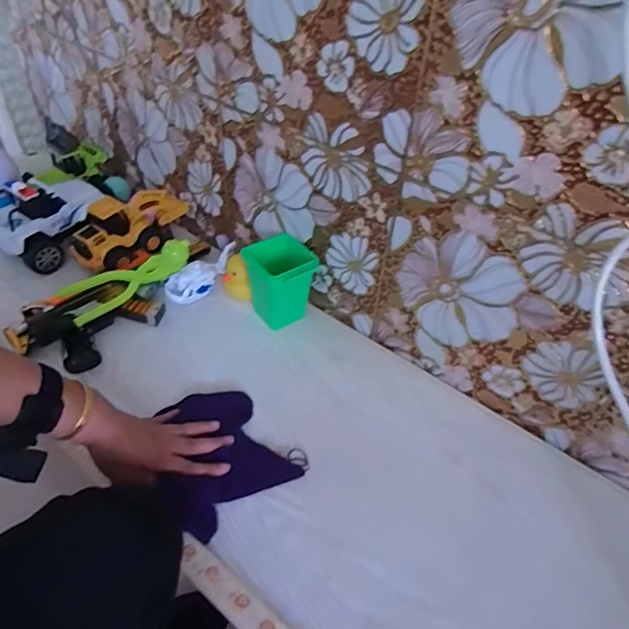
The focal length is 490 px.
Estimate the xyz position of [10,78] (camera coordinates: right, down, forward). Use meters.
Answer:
(-0.647, -0.503, 1.036)

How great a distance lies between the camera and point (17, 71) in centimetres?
100.7

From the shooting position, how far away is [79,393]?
1.499ft

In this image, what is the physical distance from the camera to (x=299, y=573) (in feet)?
1.632

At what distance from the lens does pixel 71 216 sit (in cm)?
80.0

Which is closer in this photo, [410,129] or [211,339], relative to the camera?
[410,129]

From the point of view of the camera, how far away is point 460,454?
1.943 feet

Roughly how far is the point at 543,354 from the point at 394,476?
22.2 cm

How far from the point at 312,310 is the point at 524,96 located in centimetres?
42.7

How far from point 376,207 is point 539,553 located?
16.60 inches

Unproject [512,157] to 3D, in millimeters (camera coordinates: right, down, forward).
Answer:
(188, -149, 462)

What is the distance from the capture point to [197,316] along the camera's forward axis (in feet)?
2.433

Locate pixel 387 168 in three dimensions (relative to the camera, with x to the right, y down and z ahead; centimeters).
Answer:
(8.3, -16.8, 55.9)

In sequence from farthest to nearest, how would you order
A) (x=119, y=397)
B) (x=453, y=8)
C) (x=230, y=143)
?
1. (x=230, y=143)
2. (x=119, y=397)
3. (x=453, y=8)

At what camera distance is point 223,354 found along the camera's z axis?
0.696 m

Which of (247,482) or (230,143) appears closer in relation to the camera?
(247,482)

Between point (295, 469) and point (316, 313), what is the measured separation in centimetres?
26.5

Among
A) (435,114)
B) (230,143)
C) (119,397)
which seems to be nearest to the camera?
(435,114)

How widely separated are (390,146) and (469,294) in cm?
19.4

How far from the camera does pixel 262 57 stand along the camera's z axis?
1.918 ft

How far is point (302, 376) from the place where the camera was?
677 millimetres

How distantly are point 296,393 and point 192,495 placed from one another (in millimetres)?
192

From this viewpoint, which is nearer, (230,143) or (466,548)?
(466,548)
